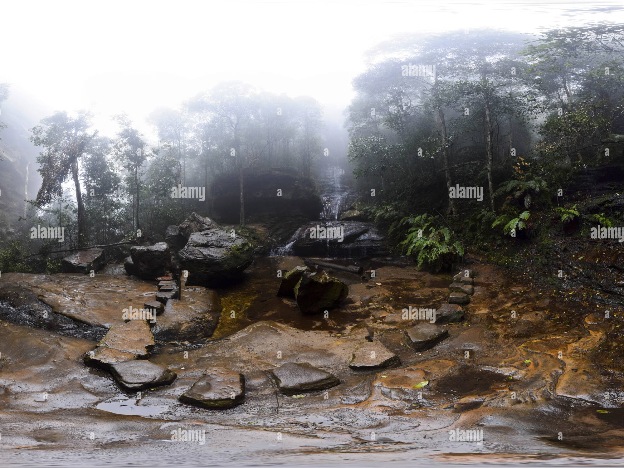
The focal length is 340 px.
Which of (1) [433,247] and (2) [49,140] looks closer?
(1) [433,247]

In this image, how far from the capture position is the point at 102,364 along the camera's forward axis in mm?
5033

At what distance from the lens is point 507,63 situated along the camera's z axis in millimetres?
12952

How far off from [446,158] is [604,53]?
5.61m

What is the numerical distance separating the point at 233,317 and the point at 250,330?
1.56 m

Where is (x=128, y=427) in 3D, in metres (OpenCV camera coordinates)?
(-1.76, 1.87, 3.38)

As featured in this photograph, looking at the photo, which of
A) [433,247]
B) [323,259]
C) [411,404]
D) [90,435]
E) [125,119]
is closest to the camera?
[90,435]

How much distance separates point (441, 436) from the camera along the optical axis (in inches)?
122

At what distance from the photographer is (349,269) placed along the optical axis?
1144 centimetres

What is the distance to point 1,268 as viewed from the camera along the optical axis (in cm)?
1172

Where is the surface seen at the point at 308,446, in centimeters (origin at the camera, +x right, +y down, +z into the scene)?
(-2, 171, 275)

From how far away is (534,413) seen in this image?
11.8ft

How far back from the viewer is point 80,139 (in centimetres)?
1587

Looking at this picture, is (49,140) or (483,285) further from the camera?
(49,140)

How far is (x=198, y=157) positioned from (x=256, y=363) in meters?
19.2

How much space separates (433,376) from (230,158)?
779 inches

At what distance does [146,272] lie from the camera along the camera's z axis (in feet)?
36.8

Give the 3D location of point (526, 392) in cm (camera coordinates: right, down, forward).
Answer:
(260, 192, 400)

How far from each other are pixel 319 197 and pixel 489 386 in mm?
16550

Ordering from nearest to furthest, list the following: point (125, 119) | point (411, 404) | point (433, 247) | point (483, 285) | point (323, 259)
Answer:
point (411, 404)
point (483, 285)
point (433, 247)
point (323, 259)
point (125, 119)

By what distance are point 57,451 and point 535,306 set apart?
775cm

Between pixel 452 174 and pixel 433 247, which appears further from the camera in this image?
pixel 452 174

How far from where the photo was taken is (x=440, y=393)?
426cm
